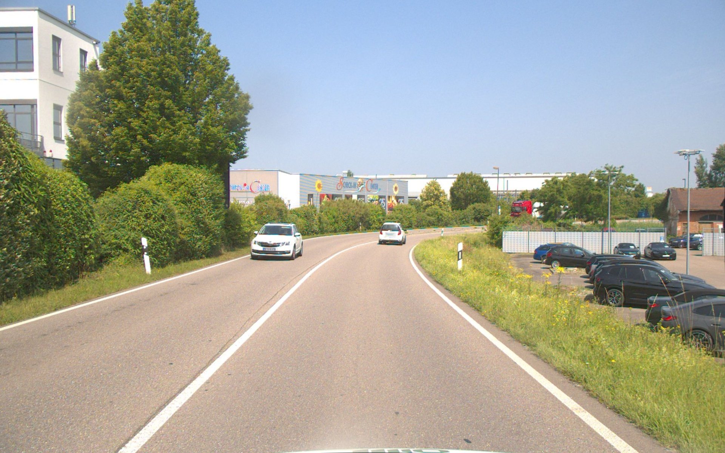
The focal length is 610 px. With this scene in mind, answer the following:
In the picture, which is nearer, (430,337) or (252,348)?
(252,348)

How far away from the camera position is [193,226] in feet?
73.3

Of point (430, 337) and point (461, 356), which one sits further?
point (430, 337)

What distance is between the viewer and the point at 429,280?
17466mm

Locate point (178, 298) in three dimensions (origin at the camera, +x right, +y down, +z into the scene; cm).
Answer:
(-390, 147, 1250)

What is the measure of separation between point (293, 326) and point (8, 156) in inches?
239

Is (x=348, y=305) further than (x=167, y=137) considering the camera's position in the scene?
No

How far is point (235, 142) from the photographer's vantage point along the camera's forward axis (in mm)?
26744

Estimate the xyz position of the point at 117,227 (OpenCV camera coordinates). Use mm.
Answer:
(-7390, 128, 17962)

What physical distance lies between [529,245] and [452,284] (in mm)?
47268

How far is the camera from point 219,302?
11949 millimetres

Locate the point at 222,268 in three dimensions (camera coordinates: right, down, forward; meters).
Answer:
(-4.93, 1.46, 20.60)

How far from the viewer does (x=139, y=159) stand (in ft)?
78.1

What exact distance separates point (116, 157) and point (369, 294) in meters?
15.0

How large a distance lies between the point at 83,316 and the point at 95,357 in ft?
10.8

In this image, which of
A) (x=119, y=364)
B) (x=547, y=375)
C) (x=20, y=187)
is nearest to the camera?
(x=547, y=375)

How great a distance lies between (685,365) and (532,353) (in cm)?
175

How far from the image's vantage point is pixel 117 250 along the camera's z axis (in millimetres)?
17532

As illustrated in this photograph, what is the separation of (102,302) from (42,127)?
3048 cm

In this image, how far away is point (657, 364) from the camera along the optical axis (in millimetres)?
6172

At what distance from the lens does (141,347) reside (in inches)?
300

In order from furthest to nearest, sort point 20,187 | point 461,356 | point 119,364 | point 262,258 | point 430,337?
point 262,258 → point 20,187 → point 430,337 → point 461,356 → point 119,364

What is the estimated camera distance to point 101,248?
56.2ft
